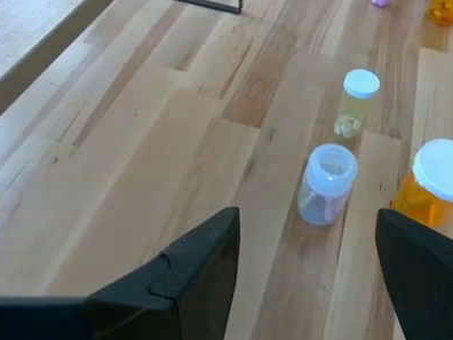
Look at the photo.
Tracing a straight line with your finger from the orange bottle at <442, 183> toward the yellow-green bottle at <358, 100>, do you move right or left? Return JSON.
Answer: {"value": "left"}
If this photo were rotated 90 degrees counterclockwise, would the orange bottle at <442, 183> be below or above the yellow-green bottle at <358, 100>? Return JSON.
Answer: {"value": "above"}
